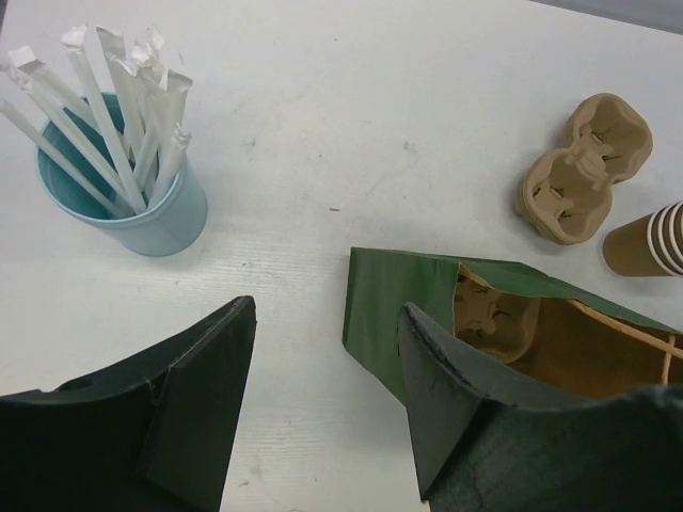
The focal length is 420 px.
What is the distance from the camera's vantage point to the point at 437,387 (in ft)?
0.297

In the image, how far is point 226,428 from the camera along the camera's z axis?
117mm

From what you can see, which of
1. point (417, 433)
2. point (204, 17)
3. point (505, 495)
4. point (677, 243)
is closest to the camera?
point (505, 495)

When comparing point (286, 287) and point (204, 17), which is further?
point (204, 17)

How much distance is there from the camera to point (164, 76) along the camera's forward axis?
0.269 meters

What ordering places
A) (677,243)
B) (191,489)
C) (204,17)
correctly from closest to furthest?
1. (191,489)
2. (677,243)
3. (204,17)

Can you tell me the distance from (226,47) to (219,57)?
1.6 cm

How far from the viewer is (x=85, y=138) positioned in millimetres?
335

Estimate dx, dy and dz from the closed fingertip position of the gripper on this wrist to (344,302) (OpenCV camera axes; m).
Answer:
(0.011, 0.031, 0.339)

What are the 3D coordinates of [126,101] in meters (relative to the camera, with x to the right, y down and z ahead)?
(-0.157, -0.117, 0.306)

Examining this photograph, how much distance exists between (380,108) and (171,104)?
0.320m

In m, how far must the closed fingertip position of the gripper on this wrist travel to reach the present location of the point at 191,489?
0.073

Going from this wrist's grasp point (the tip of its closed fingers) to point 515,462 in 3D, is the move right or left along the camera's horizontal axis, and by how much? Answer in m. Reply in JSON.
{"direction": "right", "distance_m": 0.029}

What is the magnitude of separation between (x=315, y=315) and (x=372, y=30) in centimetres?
38.1

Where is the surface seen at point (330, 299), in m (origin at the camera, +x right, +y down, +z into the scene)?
(-0.010, 0.044, 0.487)

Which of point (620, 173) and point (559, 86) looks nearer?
point (620, 173)

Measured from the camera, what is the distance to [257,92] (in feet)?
1.672

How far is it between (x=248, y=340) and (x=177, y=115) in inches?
7.99

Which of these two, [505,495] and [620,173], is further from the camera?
[620,173]

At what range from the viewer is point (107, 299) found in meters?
0.443

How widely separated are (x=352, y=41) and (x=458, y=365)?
1.808ft

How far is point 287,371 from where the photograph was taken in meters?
0.465

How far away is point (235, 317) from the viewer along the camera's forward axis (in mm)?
124

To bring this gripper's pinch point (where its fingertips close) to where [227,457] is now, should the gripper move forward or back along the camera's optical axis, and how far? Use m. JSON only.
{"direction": "back", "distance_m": 0.029}

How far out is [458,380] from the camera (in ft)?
0.258

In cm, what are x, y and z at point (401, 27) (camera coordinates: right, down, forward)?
(8.4, -31.5, 56.0)

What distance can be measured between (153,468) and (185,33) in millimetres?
556
